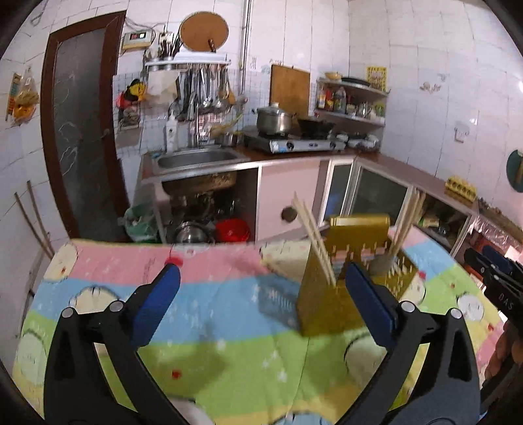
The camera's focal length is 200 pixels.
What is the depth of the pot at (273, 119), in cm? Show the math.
Actual size ≈ 23.5 cm
Opposite edges: (256, 120), (292, 120)
Size in pixels = 292 − 256 = 36 px
Depth = focal length × actual size ÷ size in pixels = 200 × 23.5 ÷ 36 = 130.6 cm
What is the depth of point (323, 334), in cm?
25.1
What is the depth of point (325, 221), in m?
1.659
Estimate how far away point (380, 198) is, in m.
1.392
